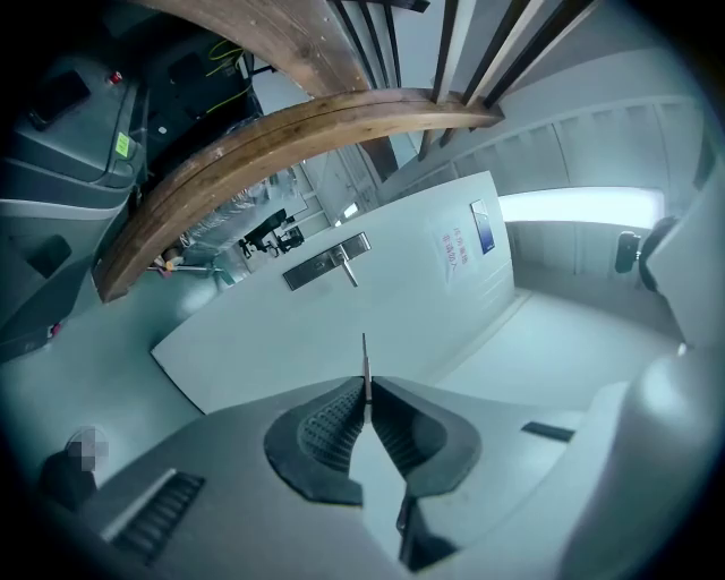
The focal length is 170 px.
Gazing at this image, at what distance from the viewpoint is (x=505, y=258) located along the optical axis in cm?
87.0

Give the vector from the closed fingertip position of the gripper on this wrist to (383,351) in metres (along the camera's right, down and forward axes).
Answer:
(0.081, 0.236, 0.669)

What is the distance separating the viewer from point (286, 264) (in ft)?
2.014

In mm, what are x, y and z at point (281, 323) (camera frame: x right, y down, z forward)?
(-339, 135, 654)

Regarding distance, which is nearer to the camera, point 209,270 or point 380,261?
point 380,261

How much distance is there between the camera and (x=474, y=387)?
27.50 inches

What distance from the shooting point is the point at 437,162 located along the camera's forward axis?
139.5 cm

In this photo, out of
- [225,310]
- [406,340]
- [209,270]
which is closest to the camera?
[225,310]

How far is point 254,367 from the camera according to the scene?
657mm

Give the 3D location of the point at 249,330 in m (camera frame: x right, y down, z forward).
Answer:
(-0.478, 0.166, 0.628)

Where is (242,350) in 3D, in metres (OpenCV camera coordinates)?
(-0.529, 0.262, 0.633)

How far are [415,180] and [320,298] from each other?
79.53 inches

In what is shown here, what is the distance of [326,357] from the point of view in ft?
2.369

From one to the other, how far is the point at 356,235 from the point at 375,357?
21.85 inches

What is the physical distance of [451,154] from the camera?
3.922 feet

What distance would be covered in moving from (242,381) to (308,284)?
57.4 cm

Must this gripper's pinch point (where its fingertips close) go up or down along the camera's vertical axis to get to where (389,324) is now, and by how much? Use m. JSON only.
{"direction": "down", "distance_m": 0.101}

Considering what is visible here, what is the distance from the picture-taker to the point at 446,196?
0.707 m

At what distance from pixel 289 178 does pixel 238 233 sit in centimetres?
56.2

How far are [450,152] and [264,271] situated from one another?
173.5cm

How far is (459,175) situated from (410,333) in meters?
1.718

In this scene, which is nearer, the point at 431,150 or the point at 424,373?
the point at 424,373

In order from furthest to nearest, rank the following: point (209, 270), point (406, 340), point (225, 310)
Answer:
point (209, 270)
point (406, 340)
point (225, 310)

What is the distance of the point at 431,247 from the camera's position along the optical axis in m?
0.739

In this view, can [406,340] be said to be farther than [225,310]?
Yes

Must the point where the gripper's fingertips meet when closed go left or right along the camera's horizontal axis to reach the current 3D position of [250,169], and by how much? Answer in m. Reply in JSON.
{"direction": "left", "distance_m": 0.384}

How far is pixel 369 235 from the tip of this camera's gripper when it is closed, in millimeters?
623
